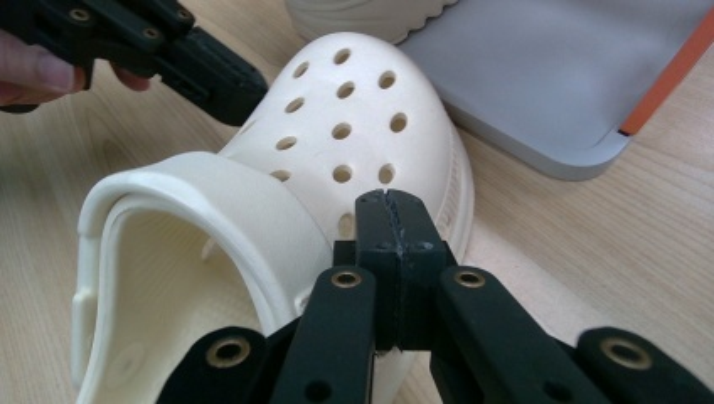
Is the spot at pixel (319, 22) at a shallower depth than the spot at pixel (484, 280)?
No.
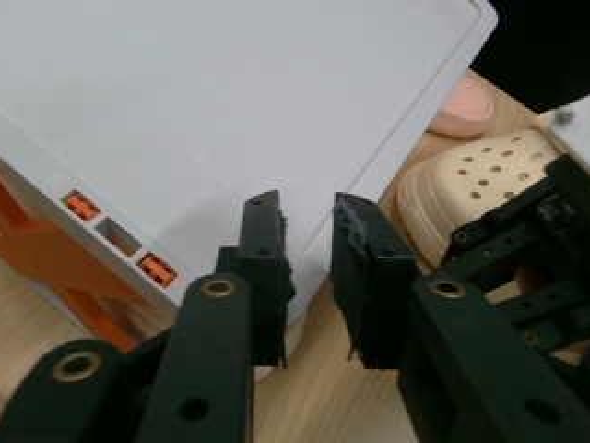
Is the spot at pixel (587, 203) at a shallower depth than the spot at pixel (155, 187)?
No.
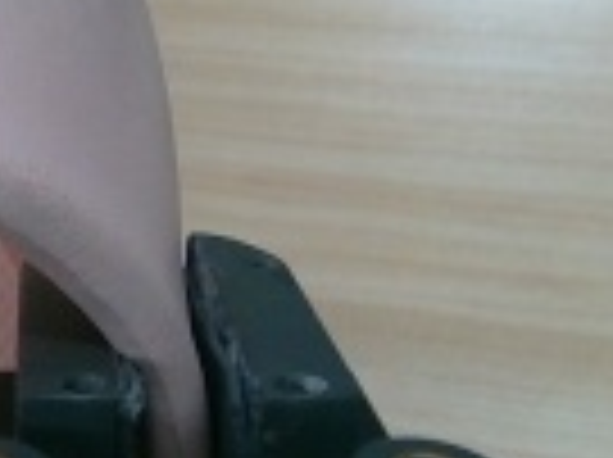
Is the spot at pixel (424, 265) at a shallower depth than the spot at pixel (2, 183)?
No.
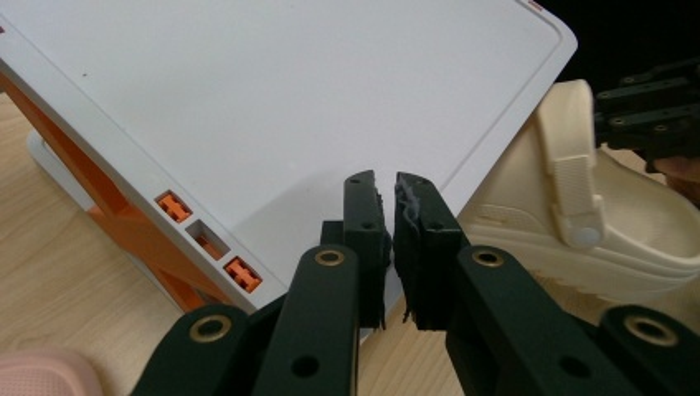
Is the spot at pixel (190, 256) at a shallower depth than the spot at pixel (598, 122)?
Yes.
